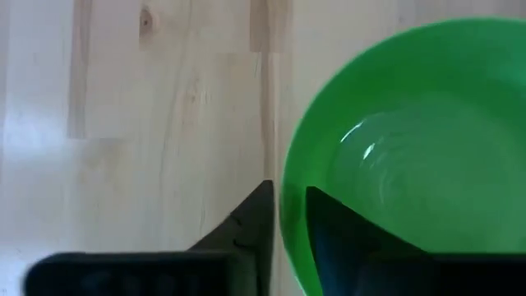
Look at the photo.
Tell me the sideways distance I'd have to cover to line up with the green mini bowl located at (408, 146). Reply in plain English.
58 millimetres to the right, more or less.
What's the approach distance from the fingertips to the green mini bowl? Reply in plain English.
Looks like 23 millimetres.
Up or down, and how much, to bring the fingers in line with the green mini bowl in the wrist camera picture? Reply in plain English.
Offset is 14 millimetres up.
